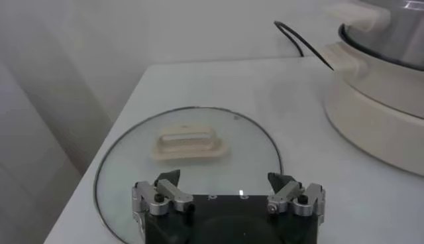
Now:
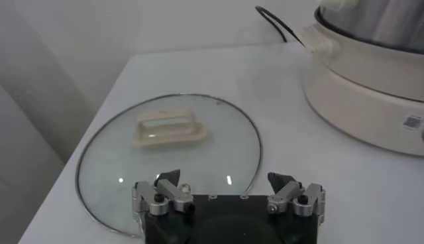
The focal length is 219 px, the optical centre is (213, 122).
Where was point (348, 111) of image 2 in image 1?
[373, 131]
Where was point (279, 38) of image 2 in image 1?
[296, 52]
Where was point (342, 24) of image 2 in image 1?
[369, 44]
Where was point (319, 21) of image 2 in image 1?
[344, 39]
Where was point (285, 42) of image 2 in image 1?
[302, 56]
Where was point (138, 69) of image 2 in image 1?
[156, 80]
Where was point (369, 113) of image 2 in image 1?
[396, 135]
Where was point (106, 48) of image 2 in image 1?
[125, 58]
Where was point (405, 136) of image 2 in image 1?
out of view
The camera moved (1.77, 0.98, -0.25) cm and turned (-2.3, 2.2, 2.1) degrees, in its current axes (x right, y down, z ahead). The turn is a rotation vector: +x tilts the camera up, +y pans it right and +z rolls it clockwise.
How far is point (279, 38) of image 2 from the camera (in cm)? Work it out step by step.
Same point in image 1: (296, 52)
Lens distortion: small
Without the rotation = (296, 52) rotated by (2.3, -2.2, -2.1) degrees = (285, 40)
Disparity in x = 285 - 279 = 6 px, too small to triangulate
Estimated depth ≈ 63.8 cm
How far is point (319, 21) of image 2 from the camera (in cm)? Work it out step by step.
Same point in image 1: (344, 39)
Lens distortion: small
Without the rotation = (344, 39) rotated by (2.3, -2.2, -2.1) degrees = (332, 26)
Disparity in x = 332 - 319 = 13 px
Pixels from centre = 332 - 213 = 119 px
Depth = (focal length × move right - pixels from centre × move ahead) / disparity = (219 × 1.77 - 119 × (-0.25)) / 13 = (387.63 - (-29.75)) / 13 = 417.38 / 13 = 32.1 cm
